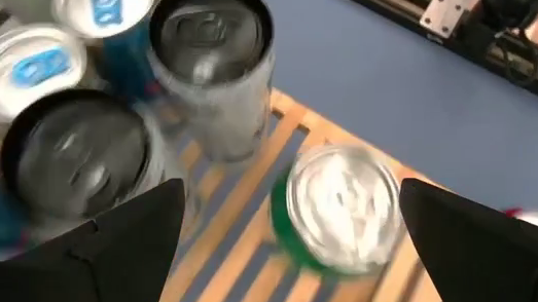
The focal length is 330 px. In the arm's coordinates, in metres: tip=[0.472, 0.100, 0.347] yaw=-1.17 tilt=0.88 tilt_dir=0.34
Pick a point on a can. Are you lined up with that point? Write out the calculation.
Can: pixel (29, 65)
Where the gripper would land, going straight down: (260, 274)
Error right in the image ≈ -0.116 m
Error up in the image ≈ 0.065 m
Image right, in the arm's axes = (cos(yaw), sin(yaw)) = (cos(-1.17), sin(-1.17)) = (0.390, -0.921)
Image up, in the arm's axes = (-sin(yaw), cos(yaw)) = (0.921, 0.390)
Move = error right · image right + error up · image up = -0.116 · (0.390, -0.921) + 0.065 · (0.921, 0.390) = (0.015, 0.132) m
Target = tip + move = (0.472, 0.100) + (0.015, 0.132) = (0.487, 0.232) m
Distance to move = √(0.015² + 0.132²) = 0.133 m
Lined up (within 0.02 m)? 0.133 ≥ 0.02, so no
